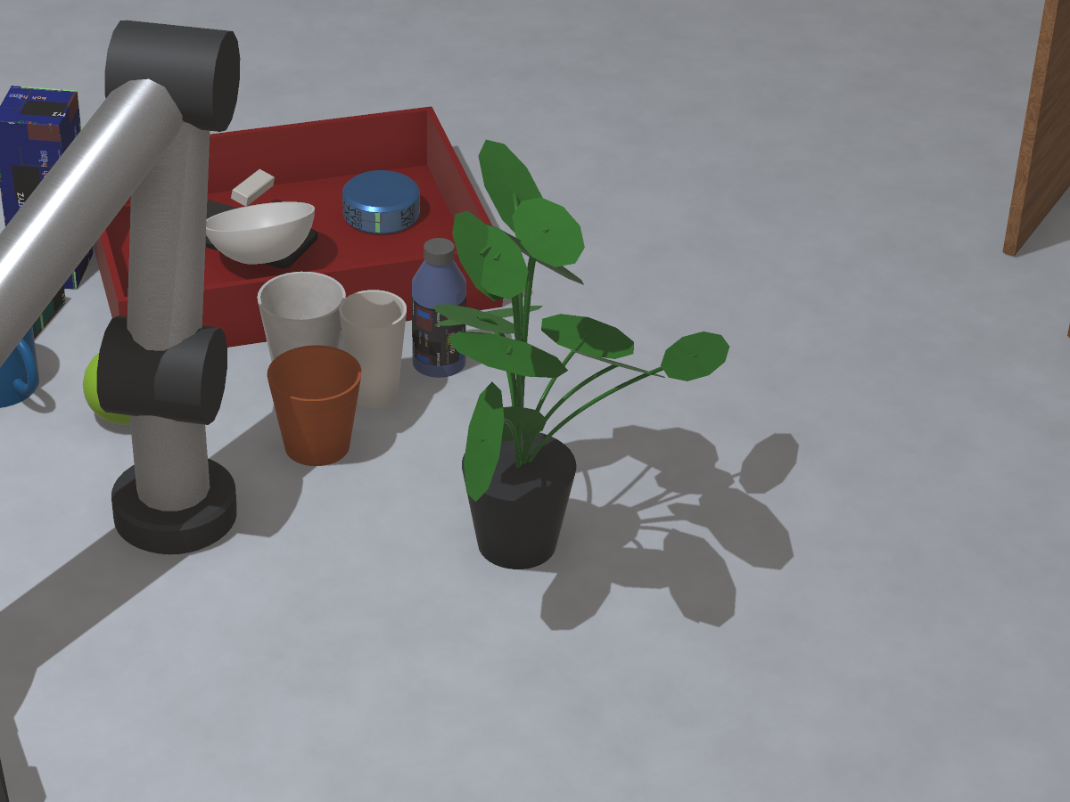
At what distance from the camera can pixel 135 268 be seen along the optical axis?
2.093 metres

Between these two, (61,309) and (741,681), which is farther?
(61,309)

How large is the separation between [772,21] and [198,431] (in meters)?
1.193

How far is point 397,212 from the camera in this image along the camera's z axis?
2.622 meters

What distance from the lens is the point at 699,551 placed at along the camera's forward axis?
222.8 centimetres

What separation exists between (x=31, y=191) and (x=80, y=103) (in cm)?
40.5

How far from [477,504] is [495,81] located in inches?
35.39

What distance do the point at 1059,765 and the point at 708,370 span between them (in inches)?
18.74

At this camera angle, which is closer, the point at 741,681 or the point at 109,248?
the point at 741,681

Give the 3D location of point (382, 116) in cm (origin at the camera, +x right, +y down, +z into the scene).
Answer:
(-17.2, -32.0, 270.1)

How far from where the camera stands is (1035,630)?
7.060 feet

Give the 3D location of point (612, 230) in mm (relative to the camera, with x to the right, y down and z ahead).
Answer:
(85, -189, 2661)

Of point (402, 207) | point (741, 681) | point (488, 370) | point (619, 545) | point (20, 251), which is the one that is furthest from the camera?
point (402, 207)

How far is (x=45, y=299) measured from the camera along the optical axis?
77.70 inches

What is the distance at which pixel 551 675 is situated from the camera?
2.090 meters

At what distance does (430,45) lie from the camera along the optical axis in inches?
117.71

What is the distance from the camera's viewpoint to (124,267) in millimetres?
2574

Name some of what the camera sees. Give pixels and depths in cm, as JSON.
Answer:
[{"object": "can", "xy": [381, 201], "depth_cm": 262.6}, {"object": "block", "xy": [252, 187], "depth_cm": 261.0}]
